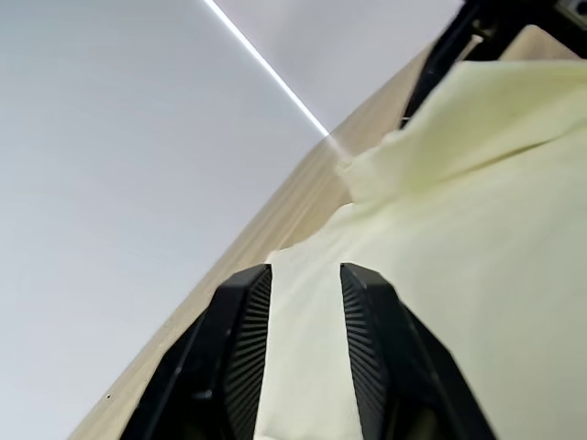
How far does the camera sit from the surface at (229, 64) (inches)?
Maybe 32.3 inches.
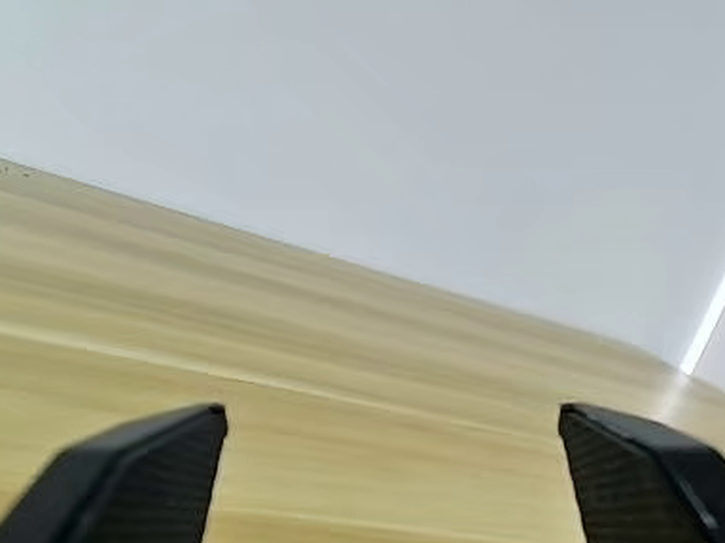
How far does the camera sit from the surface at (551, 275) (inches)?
Maybe 28.1 inches.
